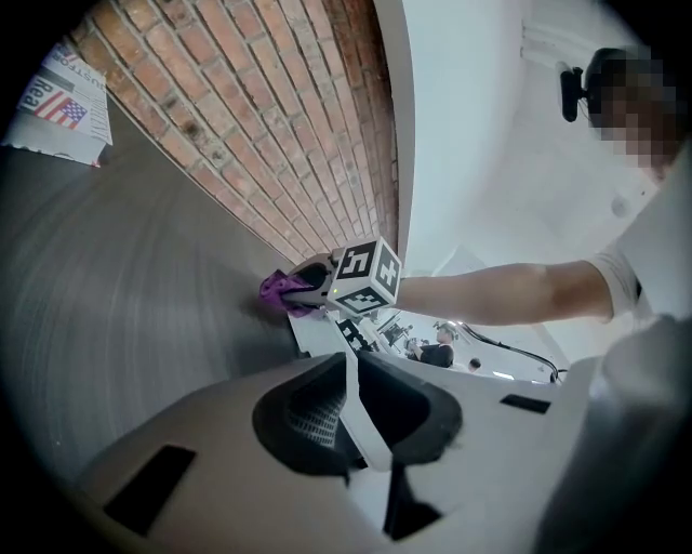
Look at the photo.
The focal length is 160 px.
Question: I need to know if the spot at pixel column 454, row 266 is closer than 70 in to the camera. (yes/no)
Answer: no

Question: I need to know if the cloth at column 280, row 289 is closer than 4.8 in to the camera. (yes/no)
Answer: no

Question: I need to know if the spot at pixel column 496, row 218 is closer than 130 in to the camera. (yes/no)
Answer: yes

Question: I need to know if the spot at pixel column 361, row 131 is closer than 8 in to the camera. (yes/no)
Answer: no

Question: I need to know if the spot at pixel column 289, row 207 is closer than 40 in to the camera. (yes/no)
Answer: yes

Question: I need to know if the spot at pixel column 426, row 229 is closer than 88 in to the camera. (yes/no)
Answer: yes

